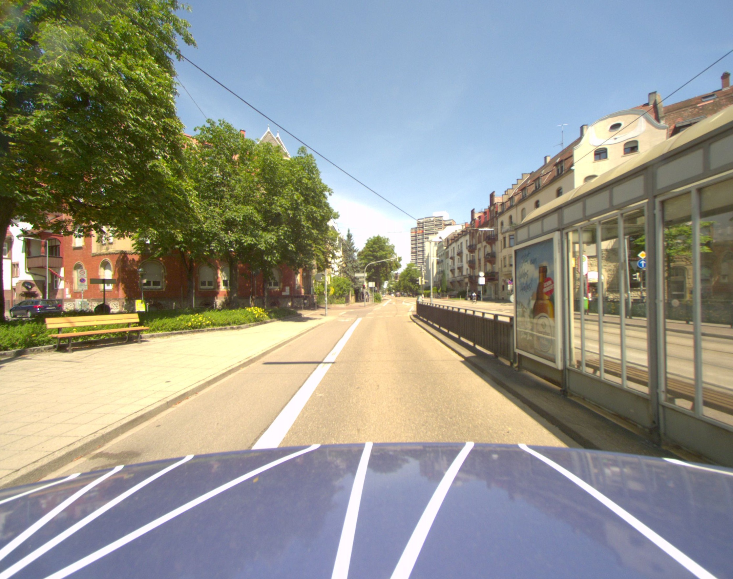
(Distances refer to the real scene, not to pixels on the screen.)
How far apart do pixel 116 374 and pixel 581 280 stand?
834 centimetres

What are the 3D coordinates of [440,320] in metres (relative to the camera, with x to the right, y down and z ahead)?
(2.91, 1.22, 11.71)

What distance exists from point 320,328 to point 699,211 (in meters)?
14.1

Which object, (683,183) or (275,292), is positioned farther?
(275,292)

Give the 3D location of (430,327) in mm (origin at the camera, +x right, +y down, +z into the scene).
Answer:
(2826, 1687, 12977)

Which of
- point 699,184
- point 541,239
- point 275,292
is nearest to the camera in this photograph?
point 699,184

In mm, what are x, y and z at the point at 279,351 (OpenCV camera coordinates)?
(-2697, 1919, 9270)

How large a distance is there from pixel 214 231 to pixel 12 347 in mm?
8038

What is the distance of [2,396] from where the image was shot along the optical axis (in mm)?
4845

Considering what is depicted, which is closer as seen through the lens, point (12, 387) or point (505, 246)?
point (12, 387)

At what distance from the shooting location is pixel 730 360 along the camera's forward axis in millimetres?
6749

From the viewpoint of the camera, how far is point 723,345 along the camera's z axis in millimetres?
8344

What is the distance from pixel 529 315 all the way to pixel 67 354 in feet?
35.1

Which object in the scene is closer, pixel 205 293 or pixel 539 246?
pixel 539 246

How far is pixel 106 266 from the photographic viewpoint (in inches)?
1033

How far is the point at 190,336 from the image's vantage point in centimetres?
1075

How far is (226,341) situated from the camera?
33.5ft

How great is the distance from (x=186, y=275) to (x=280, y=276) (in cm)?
889

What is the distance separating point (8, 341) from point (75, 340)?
1216mm

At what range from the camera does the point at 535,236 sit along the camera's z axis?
14.9 feet

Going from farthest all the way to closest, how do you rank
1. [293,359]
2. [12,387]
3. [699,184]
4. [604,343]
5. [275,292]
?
[275,292] > [293,359] > [12,387] > [604,343] > [699,184]

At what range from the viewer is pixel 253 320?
46.4ft

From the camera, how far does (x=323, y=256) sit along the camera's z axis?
30675 mm
